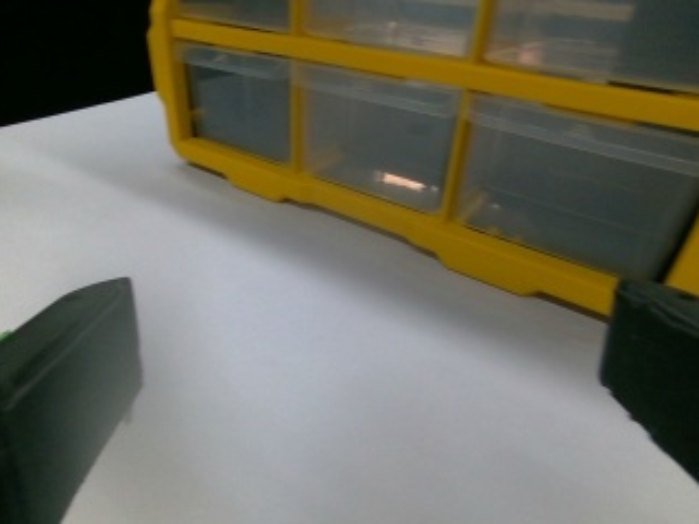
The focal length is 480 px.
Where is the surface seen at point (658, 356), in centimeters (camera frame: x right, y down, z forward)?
(4.6, 1.4, 7.3)

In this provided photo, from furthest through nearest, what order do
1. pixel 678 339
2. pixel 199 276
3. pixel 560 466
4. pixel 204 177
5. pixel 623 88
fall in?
pixel 204 177 > pixel 199 276 > pixel 623 88 > pixel 560 466 > pixel 678 339

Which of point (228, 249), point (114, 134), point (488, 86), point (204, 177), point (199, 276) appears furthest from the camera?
point (114, 134)

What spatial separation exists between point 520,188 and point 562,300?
71mm

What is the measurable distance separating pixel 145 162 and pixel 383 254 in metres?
0.248

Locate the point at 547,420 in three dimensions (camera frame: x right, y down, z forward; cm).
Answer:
(8.6, 6.9, 21.1)

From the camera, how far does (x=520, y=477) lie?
7.39 inches

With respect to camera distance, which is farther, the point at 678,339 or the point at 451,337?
the point at 451,337

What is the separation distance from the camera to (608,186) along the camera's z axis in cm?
24.9

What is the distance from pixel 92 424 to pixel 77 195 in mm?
346

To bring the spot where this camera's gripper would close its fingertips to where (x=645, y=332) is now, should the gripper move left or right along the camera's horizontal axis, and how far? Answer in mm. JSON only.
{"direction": "right", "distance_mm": 42}

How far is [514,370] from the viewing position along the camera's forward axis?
0.774 feet

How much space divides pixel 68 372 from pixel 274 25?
0.303m

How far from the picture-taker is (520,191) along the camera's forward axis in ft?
0.902

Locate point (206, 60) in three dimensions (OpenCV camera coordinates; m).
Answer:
(-0.107, -0.151, 0.348)

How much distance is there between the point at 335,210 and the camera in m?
0.344

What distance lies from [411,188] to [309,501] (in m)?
0.203

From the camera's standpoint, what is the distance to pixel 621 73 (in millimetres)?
222

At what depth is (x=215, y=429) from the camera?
0.196 m

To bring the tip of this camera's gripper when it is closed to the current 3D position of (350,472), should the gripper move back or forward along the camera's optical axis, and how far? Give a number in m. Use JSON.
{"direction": "forward", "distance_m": 0.071}

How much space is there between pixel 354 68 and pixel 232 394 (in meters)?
0.201

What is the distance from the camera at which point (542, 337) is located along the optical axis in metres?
0.257

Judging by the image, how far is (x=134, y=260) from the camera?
0.962 ft

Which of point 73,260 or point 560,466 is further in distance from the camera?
point 73,260

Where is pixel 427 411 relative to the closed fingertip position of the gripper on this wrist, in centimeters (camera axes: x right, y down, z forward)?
(3.1, 6.0, 9.9)

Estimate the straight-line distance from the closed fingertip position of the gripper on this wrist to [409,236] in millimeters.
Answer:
207

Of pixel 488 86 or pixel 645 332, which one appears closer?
pixel 645 332
